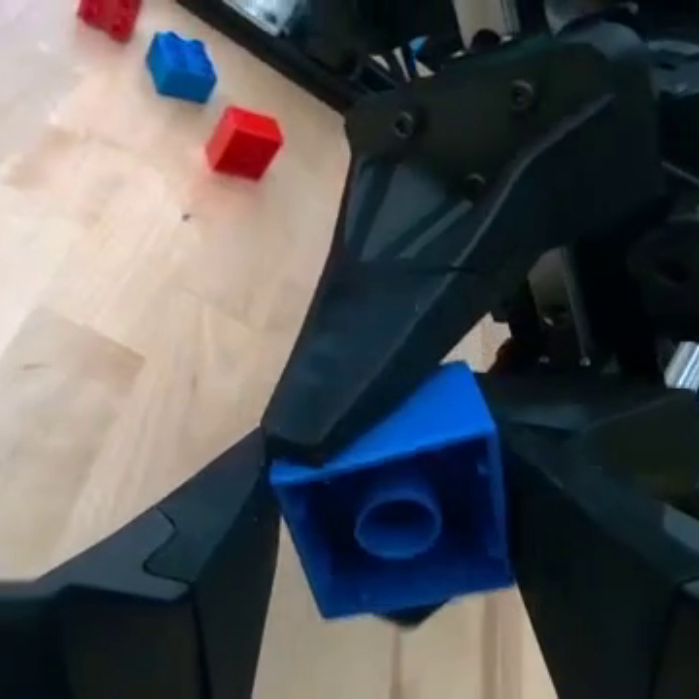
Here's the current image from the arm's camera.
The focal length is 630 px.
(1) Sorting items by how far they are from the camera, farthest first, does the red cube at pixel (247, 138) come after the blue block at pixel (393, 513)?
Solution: no
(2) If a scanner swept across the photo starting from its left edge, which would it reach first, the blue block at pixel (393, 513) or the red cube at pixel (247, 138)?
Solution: the red cube
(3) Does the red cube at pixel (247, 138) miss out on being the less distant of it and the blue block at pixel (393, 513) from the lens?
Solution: yes
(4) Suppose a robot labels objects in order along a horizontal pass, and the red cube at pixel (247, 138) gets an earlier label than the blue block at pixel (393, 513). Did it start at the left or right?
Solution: left
